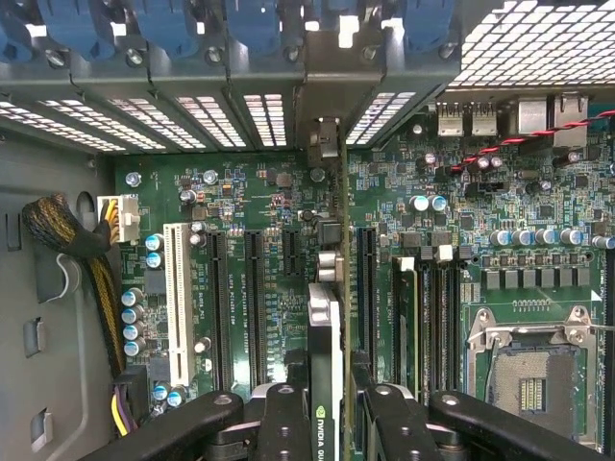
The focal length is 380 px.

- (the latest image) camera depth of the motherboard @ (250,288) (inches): 8.3
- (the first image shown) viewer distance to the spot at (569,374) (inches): 8.5
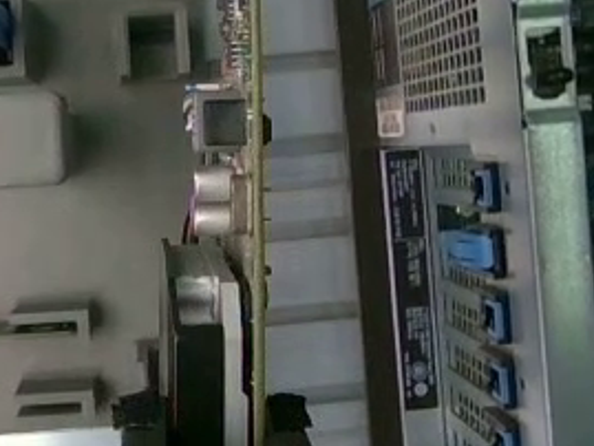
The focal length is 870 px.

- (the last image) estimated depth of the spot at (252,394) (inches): 5.7
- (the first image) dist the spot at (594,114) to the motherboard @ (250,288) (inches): 8.3
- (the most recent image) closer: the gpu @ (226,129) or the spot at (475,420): gpu @ (226,129)
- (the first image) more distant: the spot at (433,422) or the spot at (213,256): spot at (213,256)
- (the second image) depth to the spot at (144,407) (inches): 5.7
